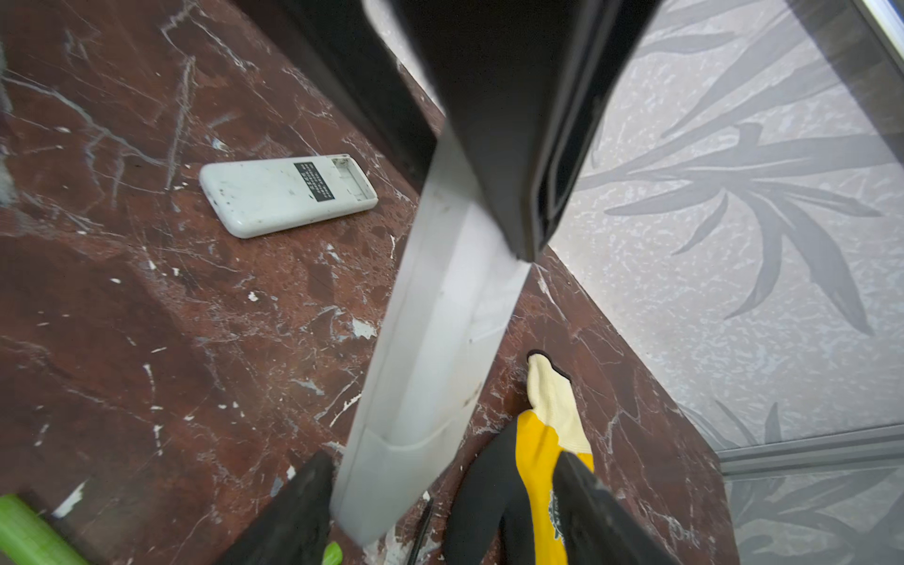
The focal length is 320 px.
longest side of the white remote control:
5 inches
